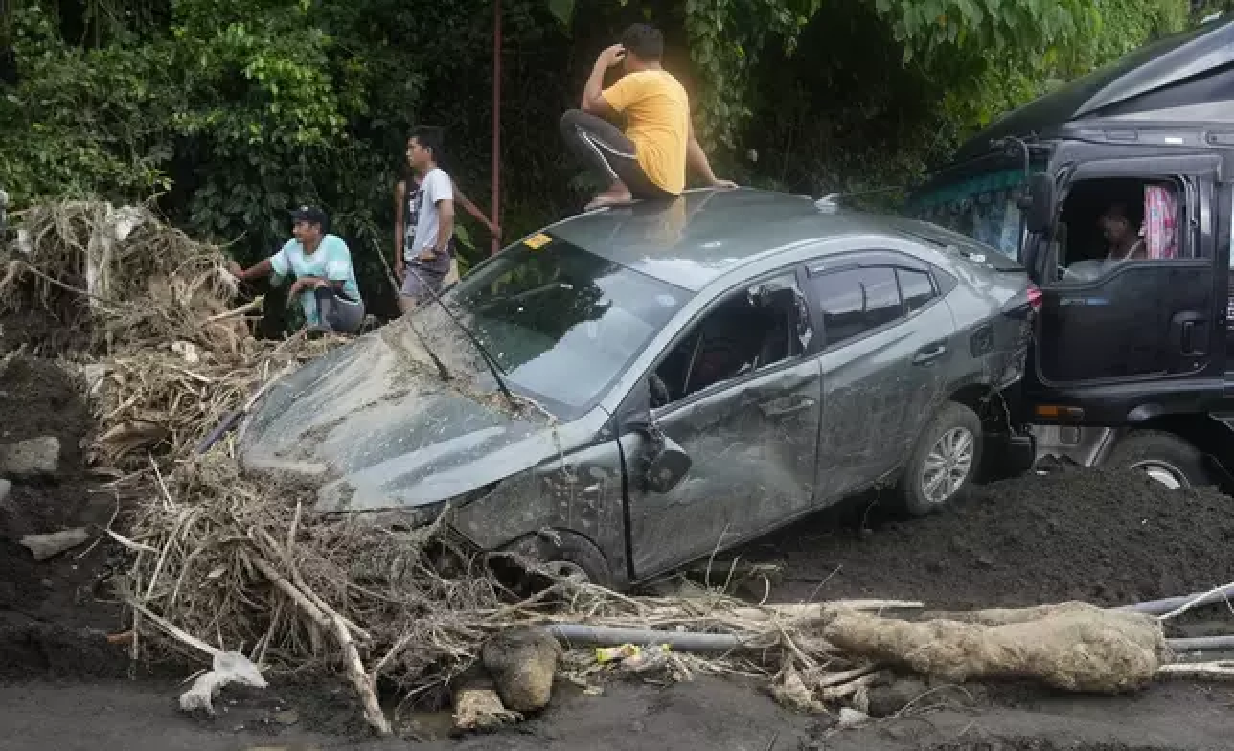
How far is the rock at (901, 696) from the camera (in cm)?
580.5
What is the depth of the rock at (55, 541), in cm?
703.5
